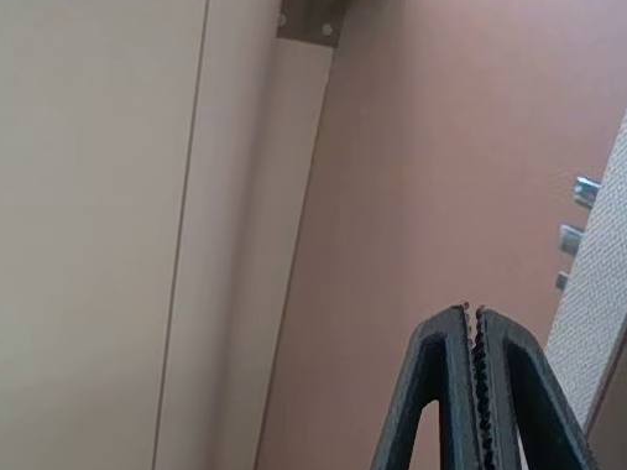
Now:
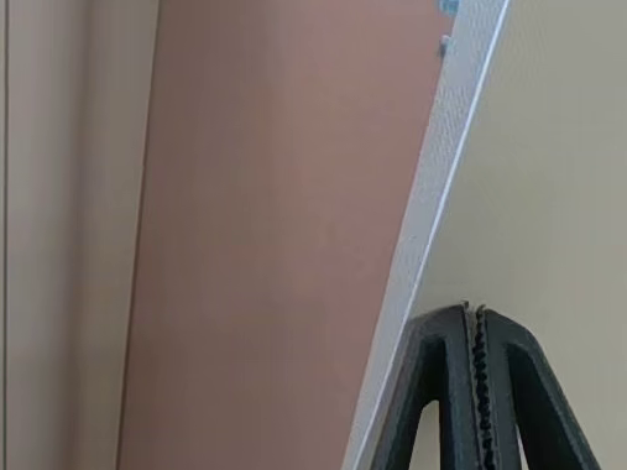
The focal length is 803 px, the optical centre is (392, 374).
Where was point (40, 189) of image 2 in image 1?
[198, 313]
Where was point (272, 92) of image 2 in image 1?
[409, 243]
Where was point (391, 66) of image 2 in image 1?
[519, 238]
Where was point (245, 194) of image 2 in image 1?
[378, 328]
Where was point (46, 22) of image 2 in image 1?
[217, 175]
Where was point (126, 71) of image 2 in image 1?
[280, 208]
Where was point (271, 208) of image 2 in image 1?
[401, 344]
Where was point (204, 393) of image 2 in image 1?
out of view
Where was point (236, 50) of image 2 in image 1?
[379, 202]
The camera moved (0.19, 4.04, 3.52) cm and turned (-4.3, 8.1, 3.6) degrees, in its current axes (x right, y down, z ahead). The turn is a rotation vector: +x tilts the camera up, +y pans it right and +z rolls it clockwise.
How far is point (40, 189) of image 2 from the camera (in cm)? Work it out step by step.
Match in image 1: (198, 313)
Lens distortion: small
Corrected for the turn = (198, 313) rotated by (4.3, -8.1, -3.6) degrees = (65, 264)
Disparity in y = 264 - 189 = 75 px
Pixels from centre = 264 - 374 = -110 px
Depth = (focal length * move down - pixels from centre * move ahead) / disparity = (803 * 4.04 - (-110) * 3.52) / 75 = (3244.12 - (-387.2)) / 75 = 3631.32 / 75 = 48.4 cm
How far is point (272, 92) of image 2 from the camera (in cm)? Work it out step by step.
Match in image 1: (409, 243)
Lens distortion: small
Corrected for the turn = (409, 243) rotated by (4.3, -8.1, -3.6) degrees = (284, 182)
Disparity in y = 182 - 92 = 90 px
Pixels from centre = 182 - 374 = -192 px
Depth = (focal length * move down - pixels from centre * move ahead) / disparity = (803 * 4.04 - (-192) * 3.52) / 90 = (3244.12 - (-675.84)) / 90 = 3919.96 / 90 = 43.6 cm
